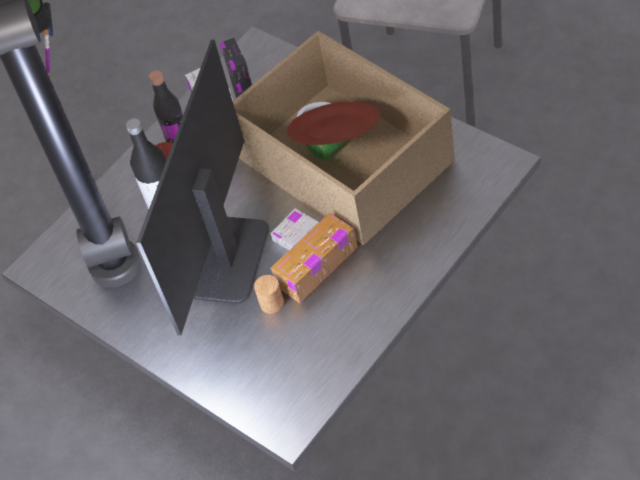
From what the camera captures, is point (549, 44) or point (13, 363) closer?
point (13, 363)

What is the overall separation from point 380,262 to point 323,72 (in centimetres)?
54.0

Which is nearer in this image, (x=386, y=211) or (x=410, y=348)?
(x=386, y=211)

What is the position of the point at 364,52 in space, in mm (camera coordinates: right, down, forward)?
(153, -644, 4234)

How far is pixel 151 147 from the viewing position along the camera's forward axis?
260.5 cm

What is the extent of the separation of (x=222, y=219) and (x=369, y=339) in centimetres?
39.5

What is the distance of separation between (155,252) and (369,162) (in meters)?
0.678

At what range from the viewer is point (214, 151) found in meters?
2.562

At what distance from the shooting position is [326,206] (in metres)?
2.663

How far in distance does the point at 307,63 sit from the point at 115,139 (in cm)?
147.6

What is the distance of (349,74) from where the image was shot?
2.832 meters

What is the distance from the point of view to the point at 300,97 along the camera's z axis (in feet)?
9.488

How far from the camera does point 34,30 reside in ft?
7.175

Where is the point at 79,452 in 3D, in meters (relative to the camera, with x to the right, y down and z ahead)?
(-0.676, 0.598, 3.464)

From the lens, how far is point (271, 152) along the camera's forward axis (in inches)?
105.79

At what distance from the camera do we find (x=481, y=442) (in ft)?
10.843
